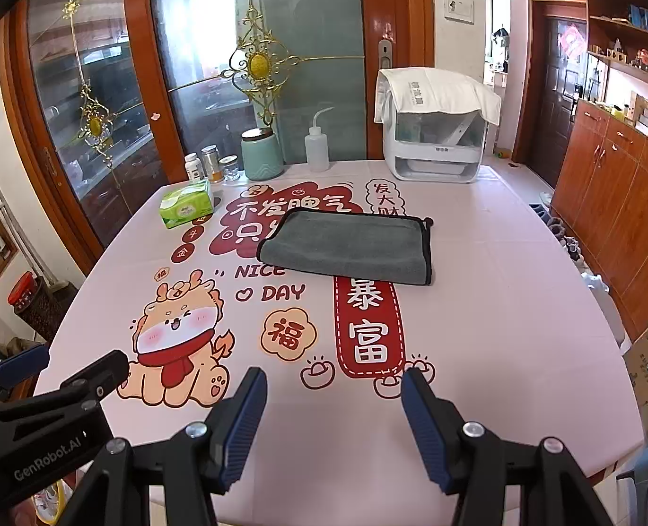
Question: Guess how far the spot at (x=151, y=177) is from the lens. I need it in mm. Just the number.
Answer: 1853

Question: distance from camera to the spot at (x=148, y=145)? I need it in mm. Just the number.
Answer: 1696

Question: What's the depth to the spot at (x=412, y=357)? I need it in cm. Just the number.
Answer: 35.9

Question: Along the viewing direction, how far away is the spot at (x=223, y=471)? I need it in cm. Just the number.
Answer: 6.3

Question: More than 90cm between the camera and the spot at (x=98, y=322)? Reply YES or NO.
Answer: NO

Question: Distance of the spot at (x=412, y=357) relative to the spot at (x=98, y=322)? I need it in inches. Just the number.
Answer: 23.4

